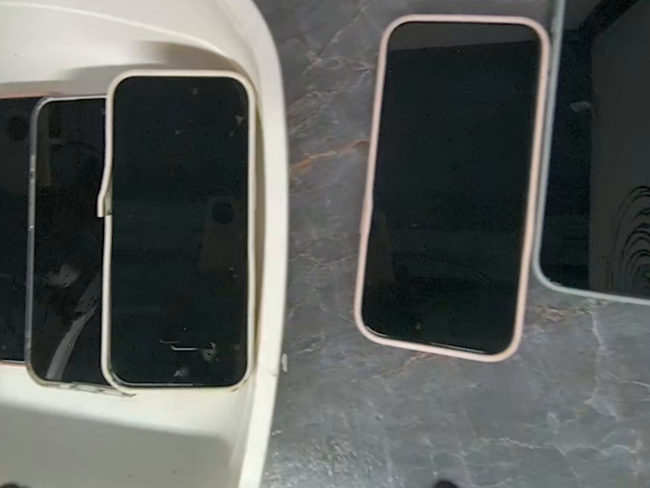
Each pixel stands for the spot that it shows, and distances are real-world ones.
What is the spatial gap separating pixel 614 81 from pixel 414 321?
0.445 feet

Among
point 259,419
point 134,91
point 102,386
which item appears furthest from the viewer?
point 102,386

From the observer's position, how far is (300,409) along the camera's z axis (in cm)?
29.2

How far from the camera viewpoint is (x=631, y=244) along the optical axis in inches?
10.66

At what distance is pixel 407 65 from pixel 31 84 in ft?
0.725

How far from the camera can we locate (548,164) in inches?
10.71

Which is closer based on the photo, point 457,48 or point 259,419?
point 259,419

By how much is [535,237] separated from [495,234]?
17mm

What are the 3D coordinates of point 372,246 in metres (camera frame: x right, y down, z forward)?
(0.021, 0.000, 0.279)

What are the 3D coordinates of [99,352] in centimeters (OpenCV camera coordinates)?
(-12.3, 5.5, 28.1)

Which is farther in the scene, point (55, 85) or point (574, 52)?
point (55, 85)

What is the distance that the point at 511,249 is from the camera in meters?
0.274

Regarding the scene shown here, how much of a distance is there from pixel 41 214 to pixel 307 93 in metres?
0.161

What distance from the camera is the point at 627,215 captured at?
0.270 meters

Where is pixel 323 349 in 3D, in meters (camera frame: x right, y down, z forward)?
(-0.003, 0.050, 0.291)

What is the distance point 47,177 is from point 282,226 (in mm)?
157

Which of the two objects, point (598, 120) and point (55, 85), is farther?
point (55, 85)

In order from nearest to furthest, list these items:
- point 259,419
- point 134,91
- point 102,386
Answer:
point 259,419 < point 134,91 < point 102,386

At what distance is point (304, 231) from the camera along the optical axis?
0.953ft

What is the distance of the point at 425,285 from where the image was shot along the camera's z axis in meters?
0.276

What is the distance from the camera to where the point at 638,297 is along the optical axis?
10.71 inches

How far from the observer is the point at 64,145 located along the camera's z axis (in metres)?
0.279

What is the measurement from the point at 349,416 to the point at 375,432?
0.048ft
